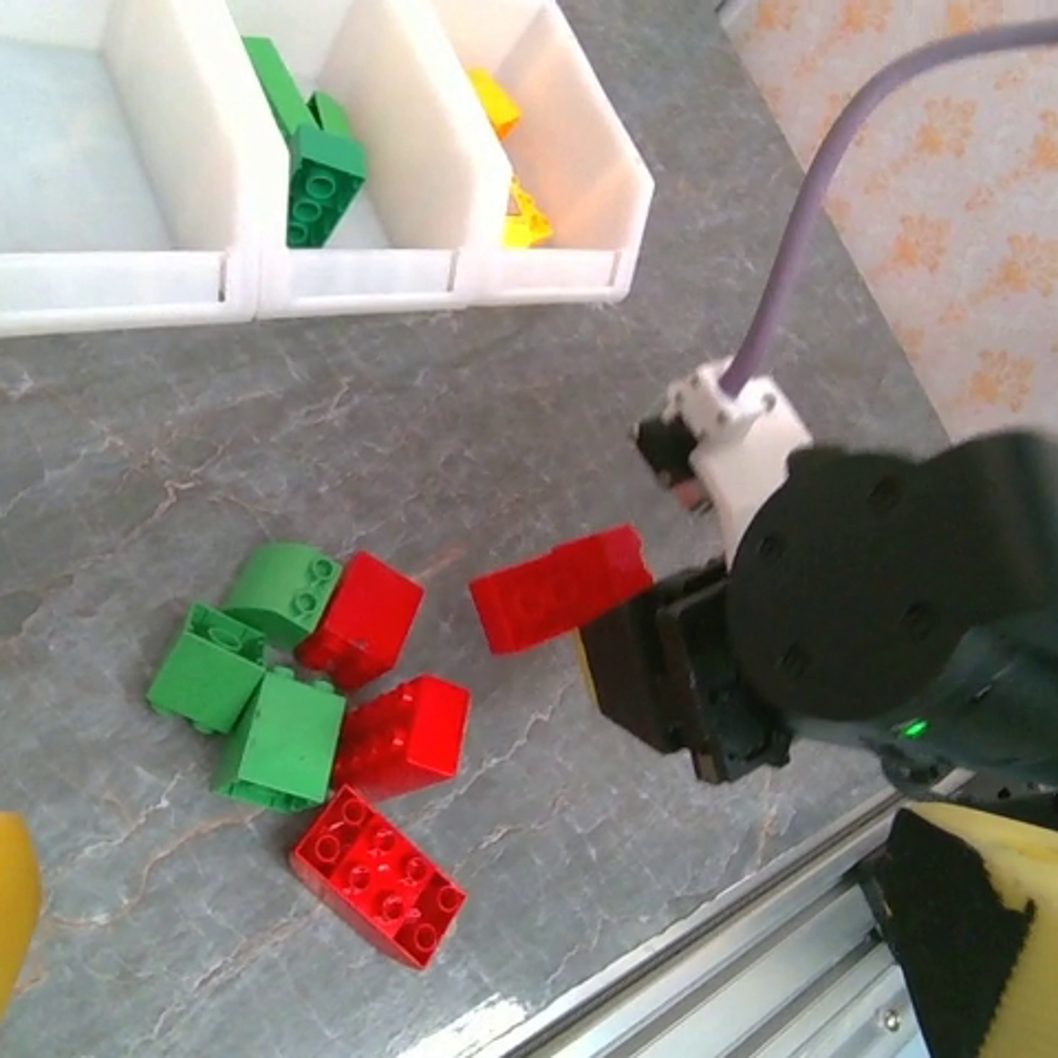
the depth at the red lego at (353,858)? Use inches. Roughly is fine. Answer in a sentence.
The distance from the camera to the red lego at (353,858) is 12 inches.
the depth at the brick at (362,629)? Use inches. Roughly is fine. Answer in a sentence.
The distance from the camera to the brick at (362,629) is 13 inches.
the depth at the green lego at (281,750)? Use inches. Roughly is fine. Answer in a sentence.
The distance from the camera to the green lego at (281,750) is 12 inches.
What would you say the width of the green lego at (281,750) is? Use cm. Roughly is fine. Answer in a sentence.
The breadth of the green lego at (281,750) is about 3 centimeters.
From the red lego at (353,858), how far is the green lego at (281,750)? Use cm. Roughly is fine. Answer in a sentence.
As the crow flies, the red lego at (353,858) to the green lego at (281,750) is 5 centimeters.
